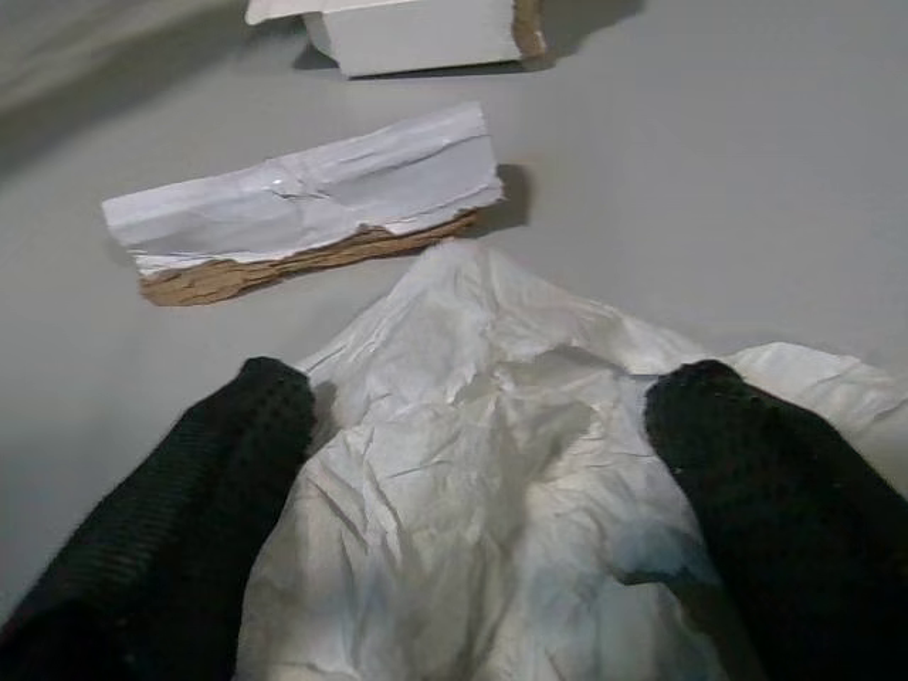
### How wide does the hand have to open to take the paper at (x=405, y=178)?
2.3 cm

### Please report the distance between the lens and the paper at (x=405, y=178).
13.8 cm

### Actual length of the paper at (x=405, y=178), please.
9.4 cm

